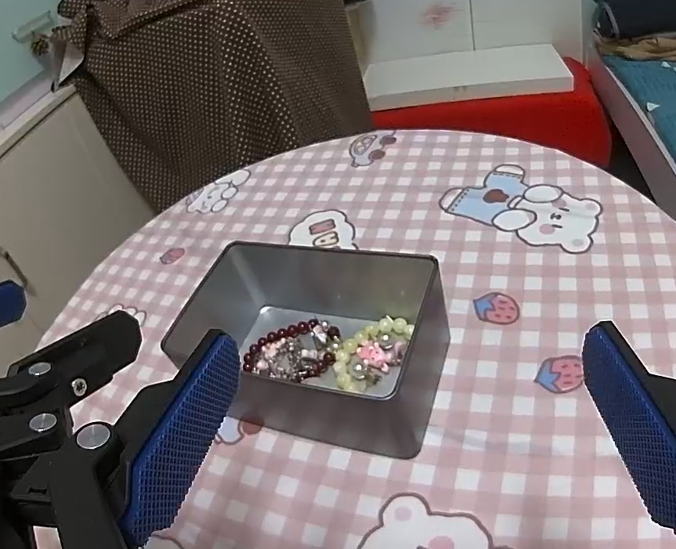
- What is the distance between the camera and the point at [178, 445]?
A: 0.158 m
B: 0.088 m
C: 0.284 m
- B: 0.088 m
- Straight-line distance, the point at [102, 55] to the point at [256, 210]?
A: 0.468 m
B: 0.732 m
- B: 0.732 m
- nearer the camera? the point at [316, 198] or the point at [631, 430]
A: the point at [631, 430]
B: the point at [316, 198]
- A: the point at [631, 430]
